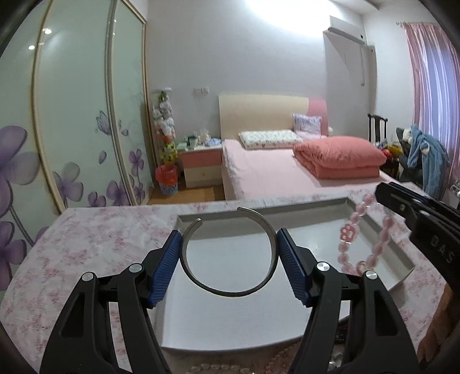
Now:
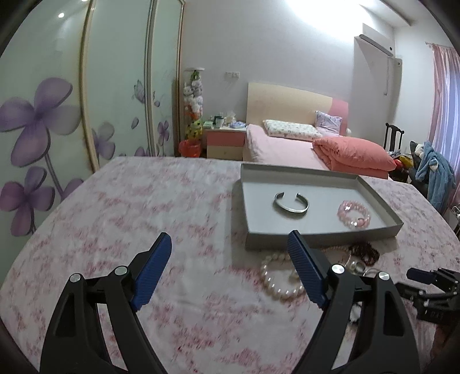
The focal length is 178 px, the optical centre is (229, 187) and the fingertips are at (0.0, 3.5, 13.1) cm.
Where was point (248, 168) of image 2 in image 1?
[187, 219]
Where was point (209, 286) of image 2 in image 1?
out of view
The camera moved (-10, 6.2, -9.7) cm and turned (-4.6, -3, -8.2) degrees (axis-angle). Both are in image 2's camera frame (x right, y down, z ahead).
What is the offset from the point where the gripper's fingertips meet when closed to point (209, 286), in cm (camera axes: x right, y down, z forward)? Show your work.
Same point in image 1: out of view, so can't triangulate
Depth: about 17.6 cm
Right of the camera: about -2.3 cm
Down from the camera: about 11.2 cm
From the fingertips = (right, down, depth) - fingertips = (-2.3, 11.2, 17.6) - (0.0, 3.5, 13.1) = (-2.3, 7.7, 4.5) cm
Between the fingers? no
